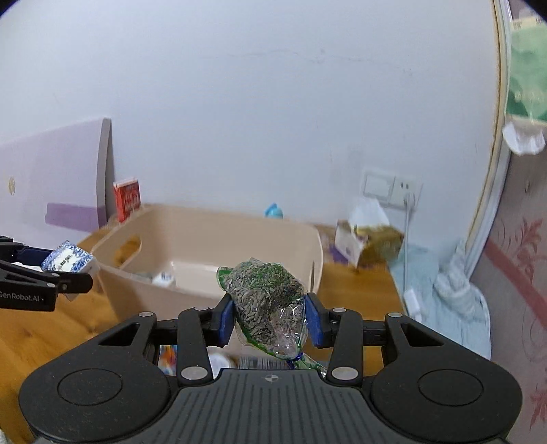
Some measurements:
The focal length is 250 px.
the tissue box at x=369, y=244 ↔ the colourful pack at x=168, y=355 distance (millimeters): 418
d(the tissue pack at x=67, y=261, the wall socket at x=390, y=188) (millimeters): 685
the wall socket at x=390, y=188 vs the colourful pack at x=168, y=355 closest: colourful pack
